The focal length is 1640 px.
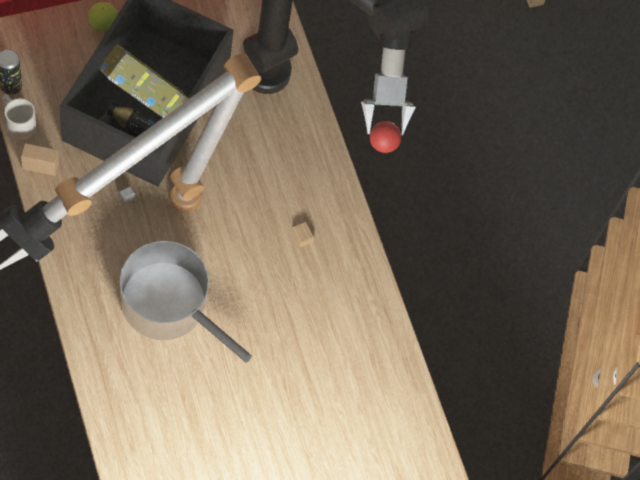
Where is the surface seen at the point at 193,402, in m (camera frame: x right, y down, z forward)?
(-0.285, 0.366, 3.686)

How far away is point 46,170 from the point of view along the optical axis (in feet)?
12.67

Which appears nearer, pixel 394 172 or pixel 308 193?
pixel 308 193

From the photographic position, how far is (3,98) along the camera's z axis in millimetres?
3896

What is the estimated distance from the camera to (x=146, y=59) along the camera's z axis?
13.235 ft

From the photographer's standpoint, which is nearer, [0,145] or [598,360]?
[598,360]

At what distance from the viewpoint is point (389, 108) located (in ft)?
15.68

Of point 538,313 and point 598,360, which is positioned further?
point 538,313

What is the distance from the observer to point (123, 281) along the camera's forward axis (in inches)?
146.83

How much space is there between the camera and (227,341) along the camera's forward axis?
142.24 inches

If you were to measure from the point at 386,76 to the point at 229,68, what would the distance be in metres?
0.36

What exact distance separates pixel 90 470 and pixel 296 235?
892 millimetres

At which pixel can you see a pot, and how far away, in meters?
[168, 294], 3.783 meters

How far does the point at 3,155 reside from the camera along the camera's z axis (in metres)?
4.58

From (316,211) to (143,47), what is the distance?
60.5 cm

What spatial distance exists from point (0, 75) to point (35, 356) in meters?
0.84

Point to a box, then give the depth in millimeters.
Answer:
(142, 82), 3739 millimeters

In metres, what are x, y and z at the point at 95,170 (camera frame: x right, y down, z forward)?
(-0.477, -0.148, 3.480)

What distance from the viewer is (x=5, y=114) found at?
3.84 metres
